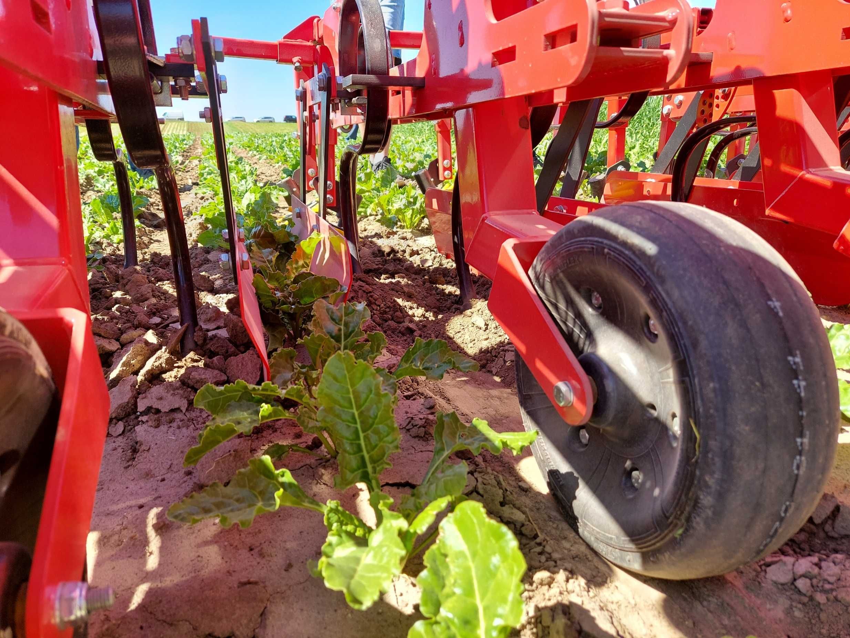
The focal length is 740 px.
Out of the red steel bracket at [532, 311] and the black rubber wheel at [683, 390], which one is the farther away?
The red steel bracket.
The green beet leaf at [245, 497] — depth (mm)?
Around 634 mm.
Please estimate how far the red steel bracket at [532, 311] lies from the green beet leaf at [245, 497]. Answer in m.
Around 0.31 m.
